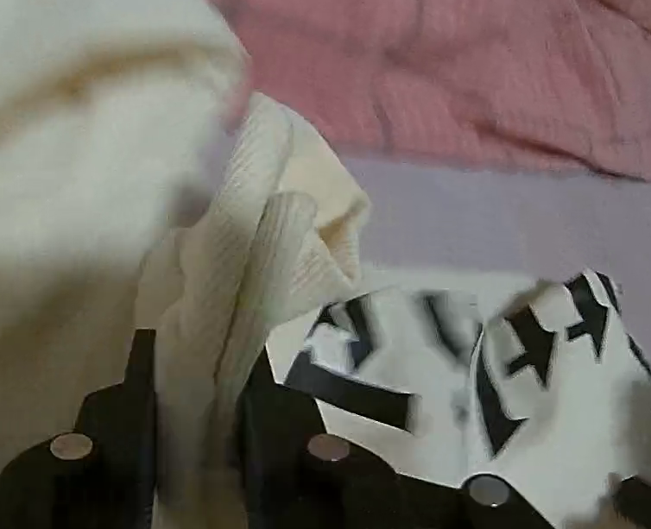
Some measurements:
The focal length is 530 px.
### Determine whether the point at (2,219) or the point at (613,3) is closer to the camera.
the point at (2,219)

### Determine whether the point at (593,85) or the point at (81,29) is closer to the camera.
the point at (81,29)

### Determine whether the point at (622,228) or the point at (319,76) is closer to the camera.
the point at (319,76)

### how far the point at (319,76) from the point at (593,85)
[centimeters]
approx. 31.8 cm

